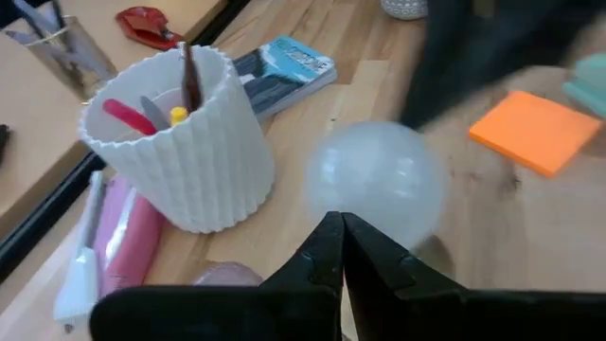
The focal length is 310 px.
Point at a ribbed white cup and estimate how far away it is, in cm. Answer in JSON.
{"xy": [199, 167], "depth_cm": 21.4}
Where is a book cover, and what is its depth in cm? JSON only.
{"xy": [280, 66], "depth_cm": 41.1}
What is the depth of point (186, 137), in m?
0.194
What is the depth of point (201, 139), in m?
0.202
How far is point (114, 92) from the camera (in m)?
0.246
